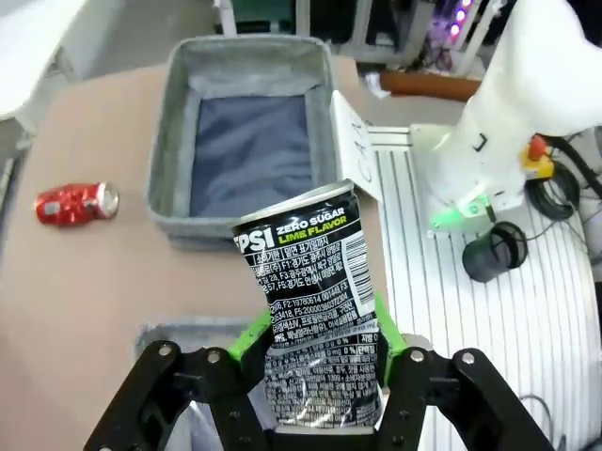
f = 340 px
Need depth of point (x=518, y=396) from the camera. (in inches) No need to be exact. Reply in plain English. The camera is 19 inches from point (x=518, y=396).
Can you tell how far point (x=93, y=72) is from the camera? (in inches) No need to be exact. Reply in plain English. Its depth is about 67 inches.
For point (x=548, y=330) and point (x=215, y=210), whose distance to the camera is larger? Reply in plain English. Point (x=548, y=330) is further away.
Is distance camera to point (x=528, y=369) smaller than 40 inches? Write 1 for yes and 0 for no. 1
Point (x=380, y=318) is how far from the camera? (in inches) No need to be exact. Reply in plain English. Its depth is about 5 inches.
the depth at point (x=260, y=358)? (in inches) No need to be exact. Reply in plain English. Looks like 5 inches.
